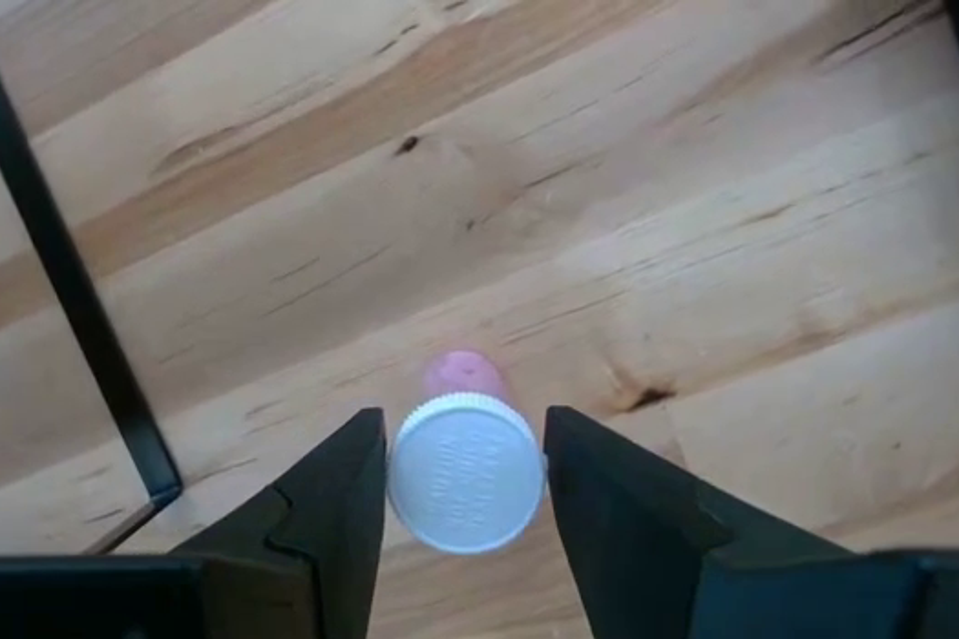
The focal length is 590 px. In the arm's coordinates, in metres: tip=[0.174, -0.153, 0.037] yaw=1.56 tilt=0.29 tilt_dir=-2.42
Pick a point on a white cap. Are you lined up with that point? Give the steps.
White cap: at (463, 479)
Spot straight below the gripper: (476, 430)
Error right in the picture ≈ -0.001 m
Error up in the picture ≈ -0.005 m
Picture right, in the arm's axes = (cos(yaw), sin(yaw)) = (cos(1.56), sin(1.56)) = (0.011, 1.000)
Picture up, in the arm's axes = (-sin(yaw), cos(yaw)) = (-1.000, 0.011)
Move = error right × picture right + error up × picture up = -0.001 × (0.011, 1.000) + (-0.005) × (-1.000, 0.011) = (0.005, -0.001) m
New position = tip + move = (0.174, -0.153) + (0.005, -0.001) = (0.179, -0.154) m
Length of the move = √(0.005² + (-0.001)²) = 0.005 m
Lined up (within 0.02 m)? 0.005 < 0.02, so yes
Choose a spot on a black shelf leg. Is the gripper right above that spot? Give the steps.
Black shelf leg: at (61, 274)
Spot straight below the gripper: (476, 430)
Error right in the picture ≈ -0.129 m
Error up in the picture ≈ 0.025 m
Picture right, in the arm's axes = (cos(yaw), sin(yaw)) = (cos(1.56), sin(1.56)) = (0.011, 1.000)
Picture up, in the arm's axes = (-sin(yaw), cos(yaw)) = (-1.000, 0.011)
Move = error right × picture right + error up × picture up = -0.129 × (0.011, 1.000) + 0.025 × (-1.000, 0.011) = (-0.026, -0.129) m
New position = tip + move = (0.174, -0.153) + (-0.026, -0.129) = (0.148, -0.282) m
Length of the move = √((-0.026)² + (-0.129)²) = 0.132 m
Lined up (within 0.02 m)? 0.132 ≥ 0.02, so no
